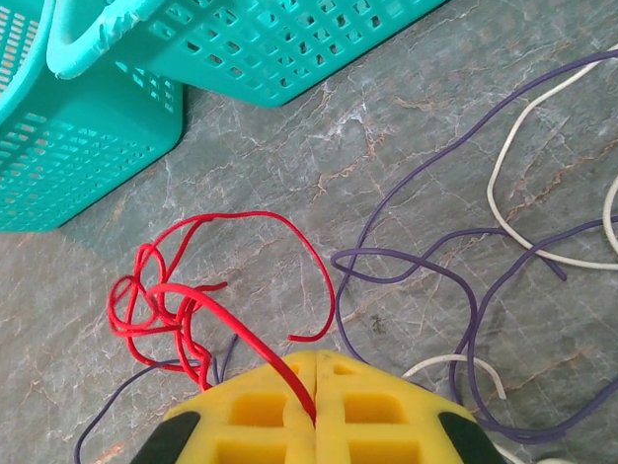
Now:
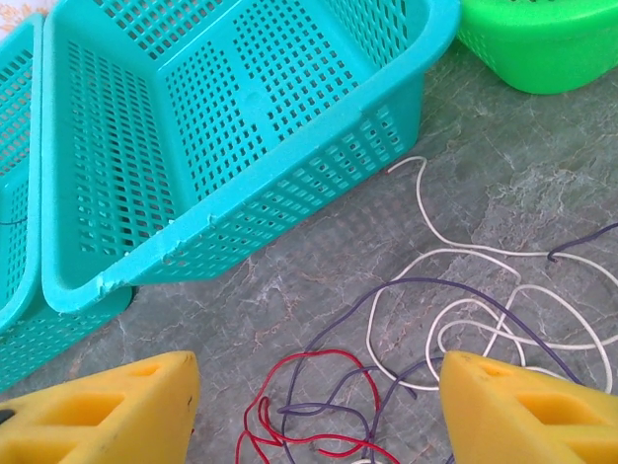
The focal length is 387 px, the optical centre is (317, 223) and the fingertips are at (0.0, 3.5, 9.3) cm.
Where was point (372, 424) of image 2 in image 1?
[478, 308]
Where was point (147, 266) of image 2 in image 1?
out of view
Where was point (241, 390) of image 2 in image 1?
[291, 245]
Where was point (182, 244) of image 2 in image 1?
out of view
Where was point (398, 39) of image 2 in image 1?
out of view
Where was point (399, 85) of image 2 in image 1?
out of view
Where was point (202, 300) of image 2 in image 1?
[259, 137]
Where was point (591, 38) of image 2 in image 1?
out of view
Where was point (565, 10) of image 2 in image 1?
out of view
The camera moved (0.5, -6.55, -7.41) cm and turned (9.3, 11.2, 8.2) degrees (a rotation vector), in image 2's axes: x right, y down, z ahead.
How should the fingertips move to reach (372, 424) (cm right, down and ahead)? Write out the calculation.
Match in image 1: (478, 308)
Lens distortion: small
Without the rotation = (478, 308) rotated by (-9.3, -11.2, -8.2) degrees = (414, 350)
Parallax in y = 350 - 424 = -74 px
Pixels from centre = 350 - 223 = 127 px
Depth = (focal length * move down - pixels from centre * move ahead) / parallax = (387 * (-6.55) - 127 * (-7.41)) / (-74) = (-2534.85 - (-941.07)) / (-74) = -1593.78 / (-74) = 21.5 cm
Right of the camera = (x - centre x) * depth / focal length = (372 - 317) * 21.5 / 387 = 3.1 cm
Down from the camera = (y - centre y) * depth / focal length = (424 - 223) * 21.5 / 387 = 11.2 cm
From the fingertips = (right, down, depth) - fingertips = (3.1, 11.2, 21.5) - (0.0, 3.5, 9.3) = (3.1, 7.7, 12.2) cm
Between the fingers? no
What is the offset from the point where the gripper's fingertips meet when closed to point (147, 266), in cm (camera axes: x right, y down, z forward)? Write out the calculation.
Match in image 1: out of view, so can't triangulate
Depth by eye ~ 18.5 cm
Right of the camera = (x - centre x) * depth / focal length = (147 - 317) * 18.5 / 387 = -8.1 cm
Down from the camera = (y - centre y) * depth / focal length = (266 - 223) * 18.5 / 387 = 2.1 cm
From the fingertips = (right, down, depth) - fingertips = (-8.1, 2.1, 18.5) - (0.0, 3.5, 9.3) = (-8.1, -1.4, 9.2) cm
Between the fingers? no
